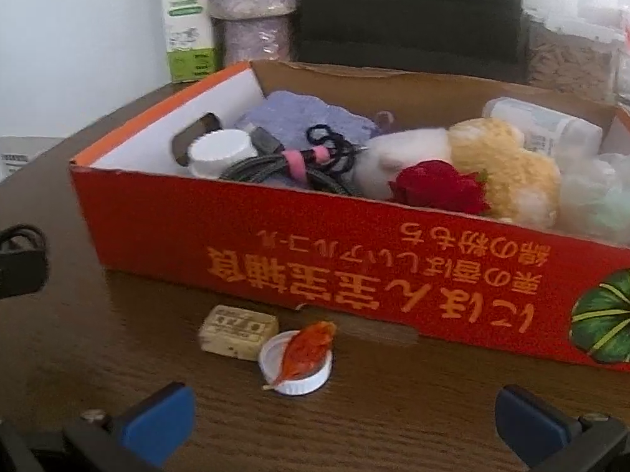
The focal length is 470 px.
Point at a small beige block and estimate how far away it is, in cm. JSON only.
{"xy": [236, 332], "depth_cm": 20.3}
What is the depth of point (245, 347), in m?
0.199
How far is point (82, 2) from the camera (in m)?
0.665
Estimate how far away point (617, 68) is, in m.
0.415
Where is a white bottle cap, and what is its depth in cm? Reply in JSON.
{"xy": [219, 149], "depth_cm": 25.8}
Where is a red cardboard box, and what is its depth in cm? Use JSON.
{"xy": [454, 276], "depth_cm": 18.7}
